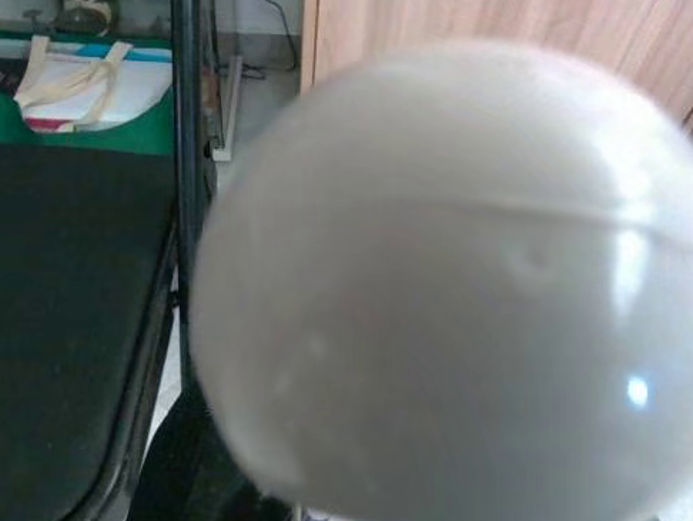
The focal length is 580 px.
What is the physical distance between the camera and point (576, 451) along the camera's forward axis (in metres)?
0.070

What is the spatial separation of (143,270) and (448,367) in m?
0.428

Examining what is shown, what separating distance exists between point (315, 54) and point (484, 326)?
757 mm

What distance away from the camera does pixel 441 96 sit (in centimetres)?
9.7

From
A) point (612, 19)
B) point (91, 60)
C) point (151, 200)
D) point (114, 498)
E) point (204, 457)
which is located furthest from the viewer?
point (91, 60)

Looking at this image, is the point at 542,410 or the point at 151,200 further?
the point at 151,200

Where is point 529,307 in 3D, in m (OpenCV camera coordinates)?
(0.023, 0.006, 0.074)

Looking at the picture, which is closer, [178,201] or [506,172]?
[506,172]

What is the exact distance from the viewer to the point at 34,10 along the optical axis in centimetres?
107.7

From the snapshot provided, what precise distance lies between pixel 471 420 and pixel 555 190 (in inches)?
1.48

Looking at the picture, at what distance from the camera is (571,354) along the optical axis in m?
0.073

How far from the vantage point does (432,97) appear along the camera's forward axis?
0.096 m

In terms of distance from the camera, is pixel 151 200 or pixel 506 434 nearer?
pixel 506 434

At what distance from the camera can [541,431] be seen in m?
0.070

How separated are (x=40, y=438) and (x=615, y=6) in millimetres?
786

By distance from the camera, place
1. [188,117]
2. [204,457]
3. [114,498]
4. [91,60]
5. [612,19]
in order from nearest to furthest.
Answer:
1. [204,457]
2. [114,498]
3. [188,117]
4. [612,19]
5. [91,60]

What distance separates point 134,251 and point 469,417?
17.53 inches

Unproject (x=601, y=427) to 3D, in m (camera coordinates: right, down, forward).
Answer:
(0.031, 0.020, 0.072)

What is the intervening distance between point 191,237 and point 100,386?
136 mm

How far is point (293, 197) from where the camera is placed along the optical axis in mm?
82

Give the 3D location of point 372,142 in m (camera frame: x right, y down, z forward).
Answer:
(0.004, -0.017, 0.085)

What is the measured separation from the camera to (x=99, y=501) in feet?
1.130

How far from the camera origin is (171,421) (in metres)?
0.075
